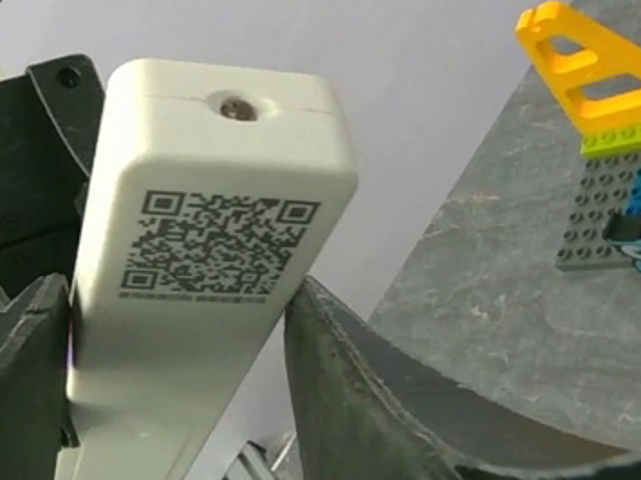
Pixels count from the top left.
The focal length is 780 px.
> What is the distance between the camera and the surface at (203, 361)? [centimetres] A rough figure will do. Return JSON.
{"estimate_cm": 15}
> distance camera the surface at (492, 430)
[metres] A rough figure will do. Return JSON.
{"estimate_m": 0.08}
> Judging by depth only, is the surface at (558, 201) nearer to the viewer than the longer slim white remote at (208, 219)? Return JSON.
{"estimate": false}
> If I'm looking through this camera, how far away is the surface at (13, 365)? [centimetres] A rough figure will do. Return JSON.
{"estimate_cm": 10}
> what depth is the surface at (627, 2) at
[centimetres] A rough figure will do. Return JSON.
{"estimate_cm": 74}
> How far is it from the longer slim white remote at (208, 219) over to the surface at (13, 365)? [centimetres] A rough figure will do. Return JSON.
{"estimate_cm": 3}
